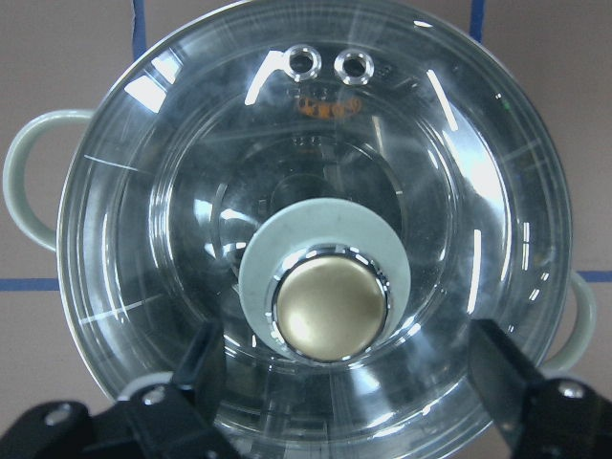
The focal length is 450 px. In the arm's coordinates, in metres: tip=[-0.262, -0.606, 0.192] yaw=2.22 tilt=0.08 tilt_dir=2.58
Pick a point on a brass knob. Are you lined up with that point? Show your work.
Brass knob: at (331, 311)
Going straight down, the gripper lands at: (346, 336)
Error right in the picture ~ -0.006 m
Error up in the picture ~ 0.011 m
Picture right, in the arm's axes = (cos(yaw), sin(yaw)) = (cos(2.22), sin(2.22)) = (-0.605, 0.797)
Picture up, in the arm's axes = (-sin(yaw), cos(yaw)) = (-0.797, -0.605)
Move = error right * picture right + error up * picture up = -0.006 * (-0.605, 0.797) + 0.011 * (-0.797, -0.605) = (-0.005, -0.011) m
New position = tip + move = (-0.262, -0.606) + (-0.005, -0.011) = (-0.267, -0.617) m
Length of the move = sqrt((-0.005)**2 + (-0.011)**2) = 0.012 m
Lined up (within 0.02 m)? 0.012 < 0.02, so yes
